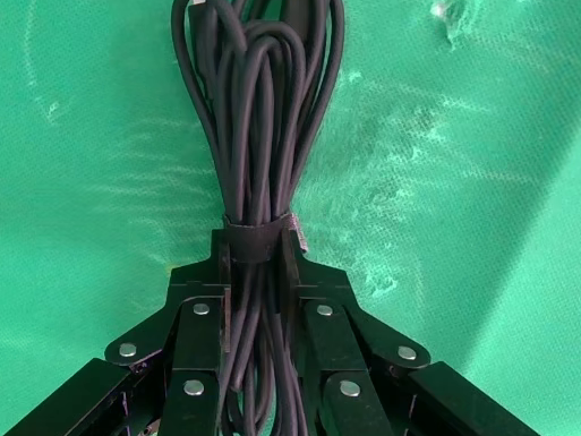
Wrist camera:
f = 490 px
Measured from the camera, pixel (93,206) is 6.7 in away.
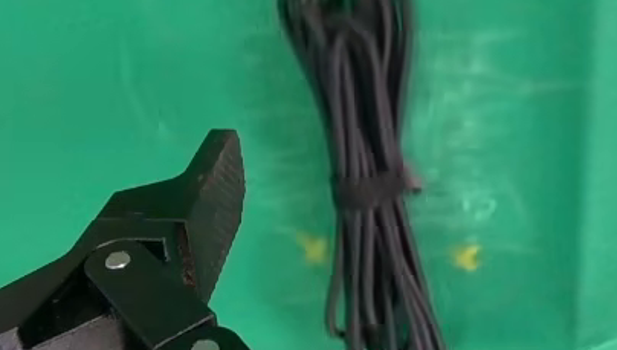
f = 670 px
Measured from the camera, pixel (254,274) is 11.7 in away.
